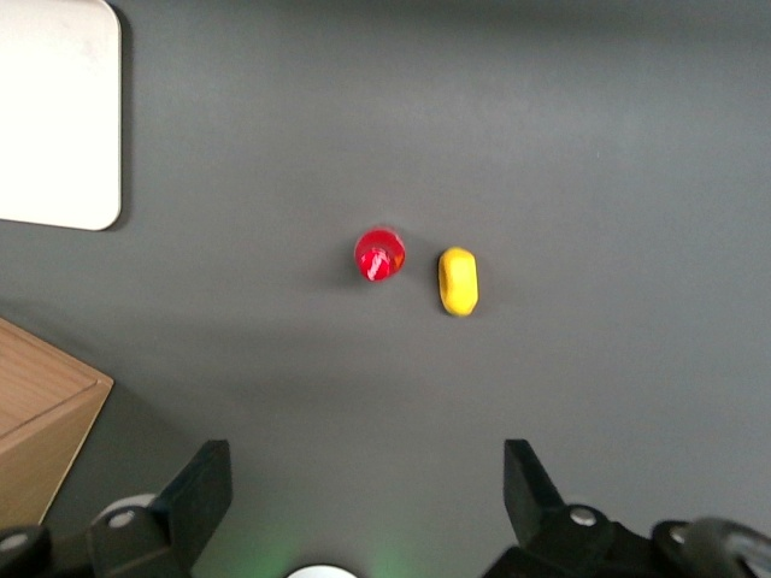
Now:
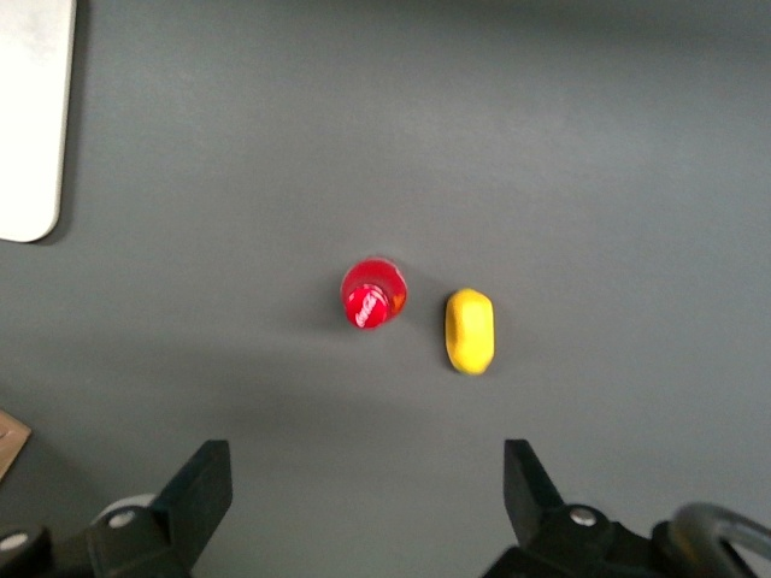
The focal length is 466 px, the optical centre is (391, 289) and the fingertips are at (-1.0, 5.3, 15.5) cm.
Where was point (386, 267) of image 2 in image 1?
[387, 235]
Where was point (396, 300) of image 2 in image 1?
[397, 259]
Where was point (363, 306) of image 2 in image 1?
[372, 264]
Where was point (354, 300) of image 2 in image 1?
[365, 261]
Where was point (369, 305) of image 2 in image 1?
[376, 263]
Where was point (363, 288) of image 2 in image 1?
[371, 251]
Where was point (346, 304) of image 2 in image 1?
[359, 263]
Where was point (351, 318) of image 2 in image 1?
[363, 273]
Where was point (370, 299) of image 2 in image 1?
[377, 259]
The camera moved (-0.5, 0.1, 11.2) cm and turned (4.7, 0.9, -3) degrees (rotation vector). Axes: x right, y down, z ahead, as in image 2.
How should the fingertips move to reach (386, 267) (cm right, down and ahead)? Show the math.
Match in image 1: (387, 235)
Lens distortion: small
Corrected for the turn = (387, 235) rotated by (-4.7, -0.9, 3) degrees = (382, 273)
Parallax in y = 273 - 267 = 6 px, too small to triangulate
Estimated depth ≈ 36.9 cm
Right of the camera = (x - centre x) × depth / focal length = (386 - 391) × 36.9 / 466 = -0.4 cm
Down from the camera = (y - centre y) × depth / focal length = (267 - 289) × 36.9 / 466 = -1.7 cm
From the fingertips = (right, down, depth) - fingertips = (-0.4, -1.7, 36.9) - (-1.0, 5.3, 15.5) = (0.6, -7.0, 21.4) cm
Between the fingers? no
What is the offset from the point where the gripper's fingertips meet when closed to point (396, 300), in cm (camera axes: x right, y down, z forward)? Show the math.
Match in image 1: (397, 259)
Lens distortion: small
Corrected for the turn = (397, 259) rotated by (-4.7, -0.9, 3) degrees = (390, 297)
Parallax in x = 390 - 396 = -6 px, too small to triangulate
Estimated depth ≈ 34.4 cm
Right of the camera = (x - centre x) × depth / focal length = (396 - 391) × 34.4 / 466 = 0.4 cm
Down from the camera = (y - centre y) × depth / focal length = (300 - 289) × 34.4 / 466 = 0.8 cm
From the fingertips = (right, down, depth) - fingertips = (0.4, 0.8, 34.4) - (-1.0, 5.3, 15.5) = (1.4, -4.5, 18.9) cm
Between the fingers? no
